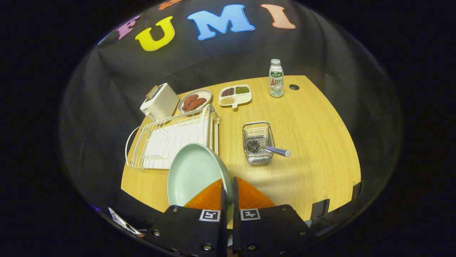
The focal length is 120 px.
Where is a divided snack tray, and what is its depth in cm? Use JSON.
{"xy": [243, 98], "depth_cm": 50.1}
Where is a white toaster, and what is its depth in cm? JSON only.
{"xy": [157, 108], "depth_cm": 47.1}
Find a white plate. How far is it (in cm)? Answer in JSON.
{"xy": [205, 94], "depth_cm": 60.3}
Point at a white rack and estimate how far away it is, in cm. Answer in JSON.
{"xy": [189, 127], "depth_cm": 47.4}
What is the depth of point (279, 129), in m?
0.379
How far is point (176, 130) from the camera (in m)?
0.488
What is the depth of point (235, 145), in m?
0.386
